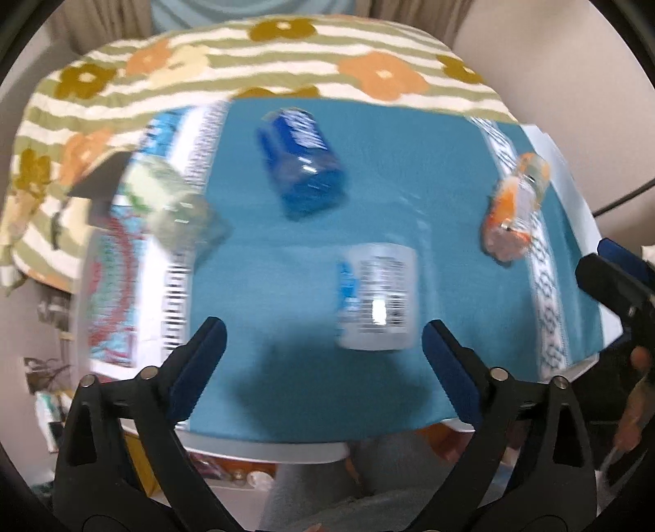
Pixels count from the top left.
From the camera, how far is the orange cup @ (512, 213)? Roughly is fine.
=> roughly 21cm
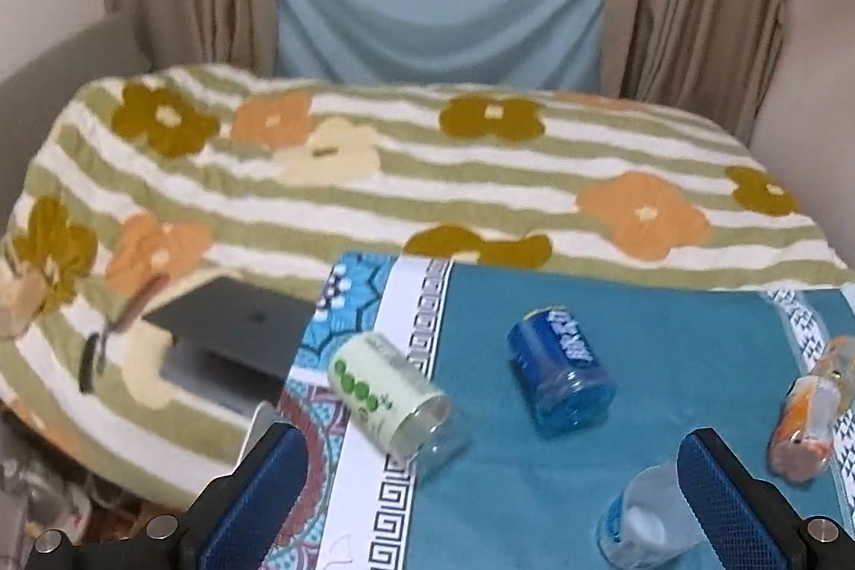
From the camera, how far is the dark laptop @ (232, 334)? Roughly is fine.
=> roughly 56cm
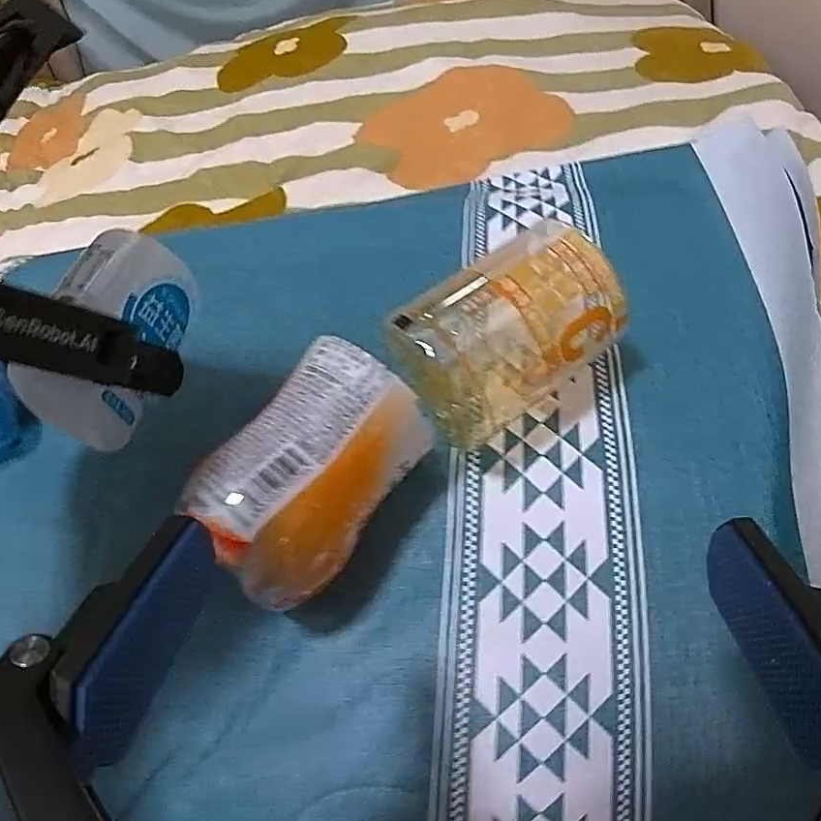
From the camera, how far is the orange-and-white cup @ (310, 501)? Roughly is fine.
=> roughly 18cm
